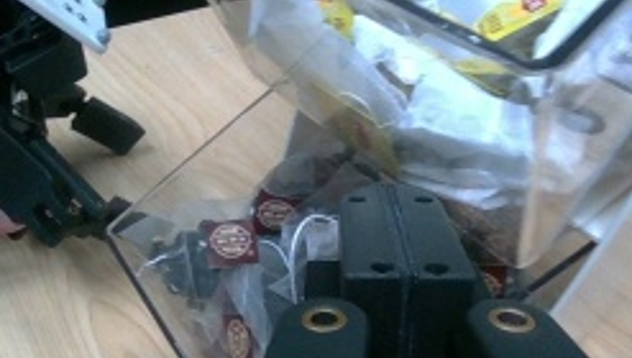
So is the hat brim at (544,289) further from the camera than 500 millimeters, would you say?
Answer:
I don't see any hat brim in this image.
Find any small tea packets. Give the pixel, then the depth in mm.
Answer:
(231,244), 224 millimeters
